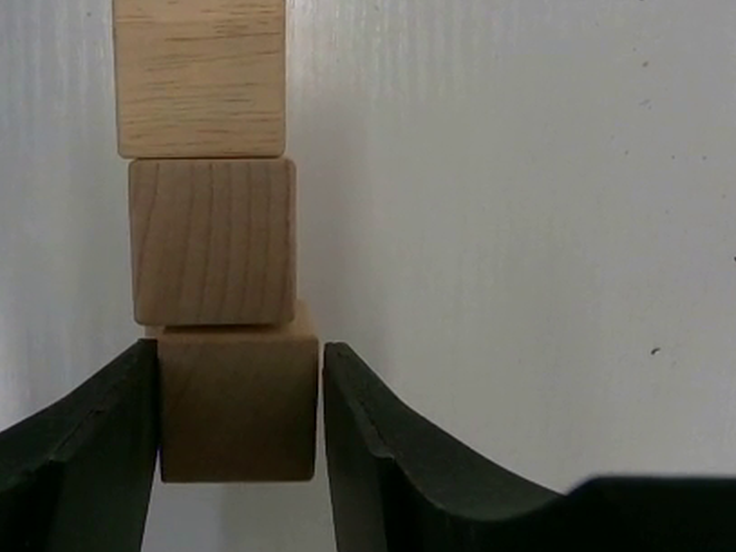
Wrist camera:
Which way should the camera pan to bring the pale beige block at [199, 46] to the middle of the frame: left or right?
Left.

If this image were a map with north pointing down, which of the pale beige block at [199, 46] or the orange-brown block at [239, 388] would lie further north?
The orange-brown block.

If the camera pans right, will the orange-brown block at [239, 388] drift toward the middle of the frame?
No.

